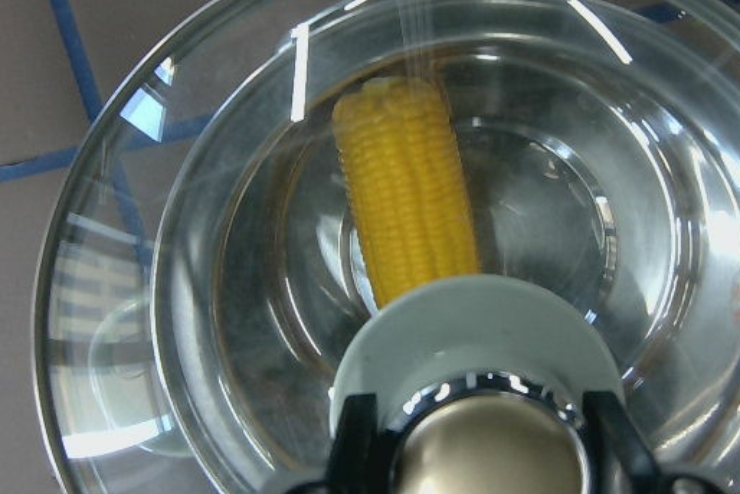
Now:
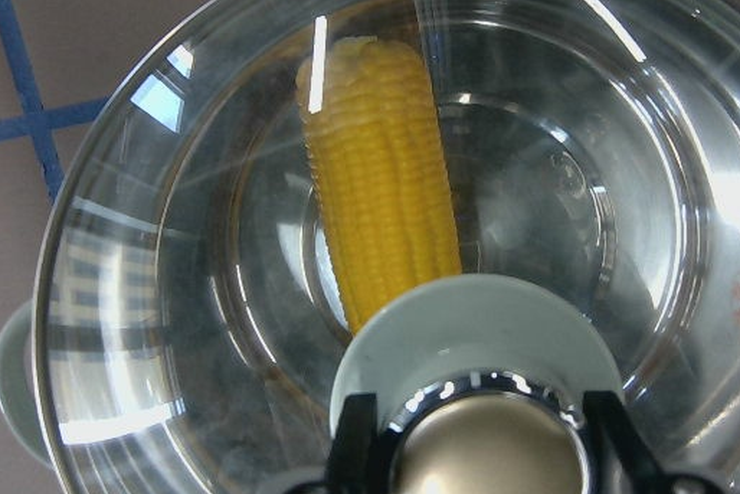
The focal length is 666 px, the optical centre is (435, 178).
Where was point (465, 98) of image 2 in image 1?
[479, 122]
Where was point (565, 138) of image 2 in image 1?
[569, 155]
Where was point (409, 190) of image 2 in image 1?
[430, 209]
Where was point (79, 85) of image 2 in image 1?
hidden
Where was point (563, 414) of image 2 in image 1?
moved
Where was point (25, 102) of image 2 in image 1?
hidden
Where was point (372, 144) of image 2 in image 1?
[397, 170]
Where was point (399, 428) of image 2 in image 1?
moved
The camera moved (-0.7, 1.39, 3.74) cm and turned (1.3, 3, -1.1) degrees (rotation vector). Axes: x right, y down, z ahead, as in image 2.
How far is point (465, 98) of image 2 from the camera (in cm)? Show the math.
Match in image 1: (479, 122)
Lens distortion: small
With the camera's turn undone = (479, 122) rotated by (-1.3, -3, 1.1) degrees = (445, 138)
Shift in y = 138 − 98 = 40 px
Pixels from centre = 138 − 178 = -40 px
Depth = (focal length × move down − pixels from centre × move ahead) ÷ shift = (666 × 1.39 − (-40) × 3.74) ÷ 40 = (925.74 − (-149.6)) ÷ 40 = 1075.34 ÷ 40 = 26.9 cm
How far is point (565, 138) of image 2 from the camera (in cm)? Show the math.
Match in image 1: (569, 155)
Lens distortion: small
With the camera's turn undone = (569, 155) rotated by (-1.3, -3, 1.1) degrees = (533, 172)
Shift in y = 172 − 138 = 34 px
Pixels from centre = 172 − 178 = -6 px
Depth = (focal length × move down − pixels from centre × move ahead) ÷ shift = (666 × 1.39 − (-6) × 3.74) ÷ 34 = (925.74 − (-22.44)) ÷ 34 = 948.18 ÷ 34 = 27.9 cm
